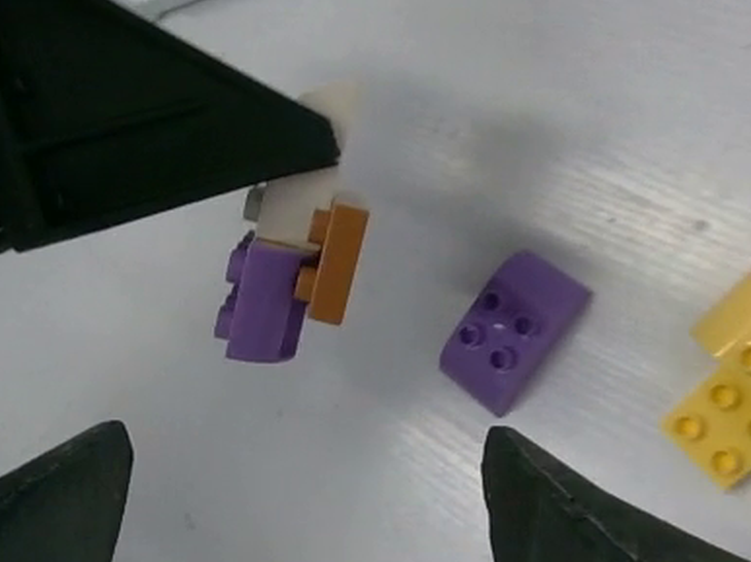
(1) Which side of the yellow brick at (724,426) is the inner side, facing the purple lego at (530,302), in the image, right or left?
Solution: left
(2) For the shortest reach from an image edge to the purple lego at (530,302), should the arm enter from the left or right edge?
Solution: right
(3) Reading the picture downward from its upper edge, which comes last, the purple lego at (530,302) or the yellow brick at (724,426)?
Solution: the yellow brick
